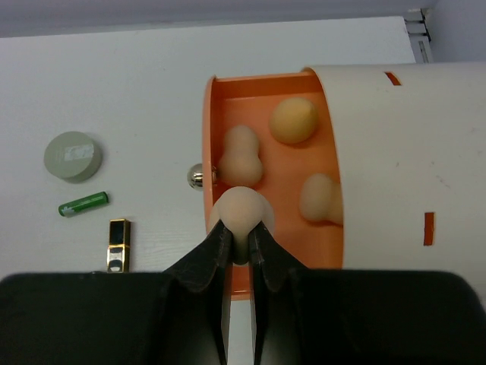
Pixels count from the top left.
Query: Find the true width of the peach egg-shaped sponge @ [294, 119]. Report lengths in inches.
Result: 1.7 in
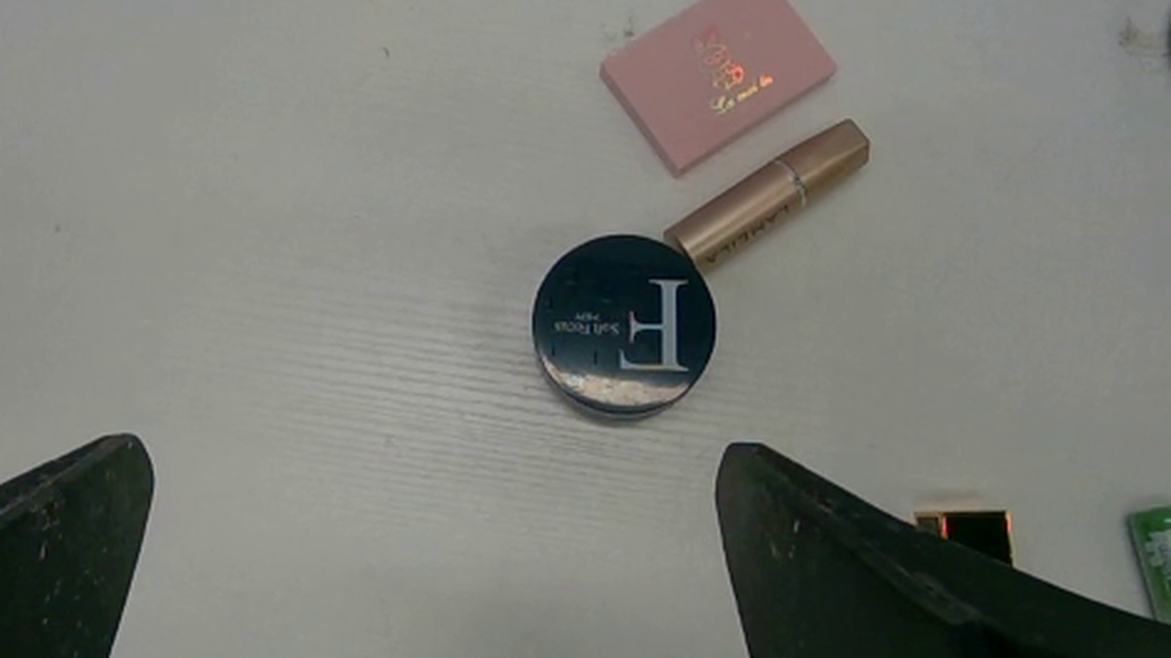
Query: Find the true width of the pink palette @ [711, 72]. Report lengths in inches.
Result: 2.0 in
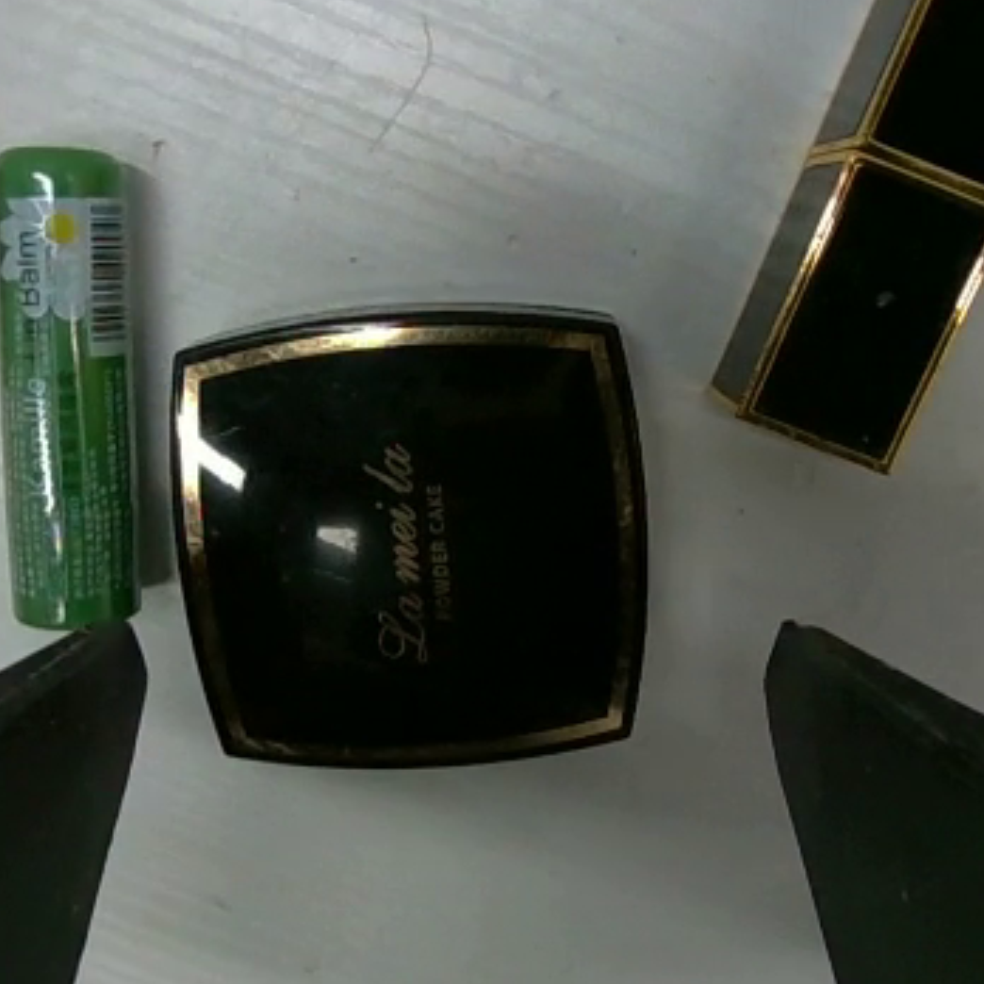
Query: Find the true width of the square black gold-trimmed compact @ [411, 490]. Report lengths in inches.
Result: 2.5 in
